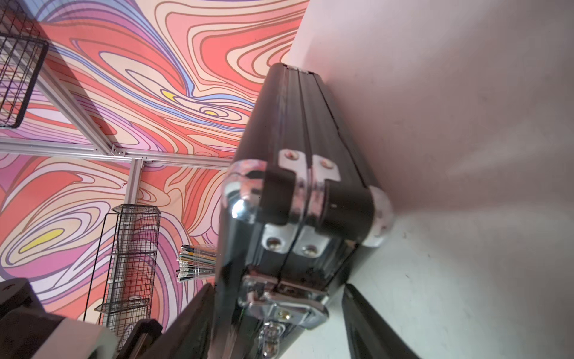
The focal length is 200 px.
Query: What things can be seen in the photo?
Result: Black case with metal fittings, wire baskets, metal frame, swirly patterned backdrop, pale surface, dark gripper parts
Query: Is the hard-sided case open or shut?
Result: The case is shut.
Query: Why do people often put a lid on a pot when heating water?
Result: A lid keeps the heat in, so the water boils sooner.
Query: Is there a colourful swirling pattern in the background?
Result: Yes, a colourful swirling pattern fills the background on the left.
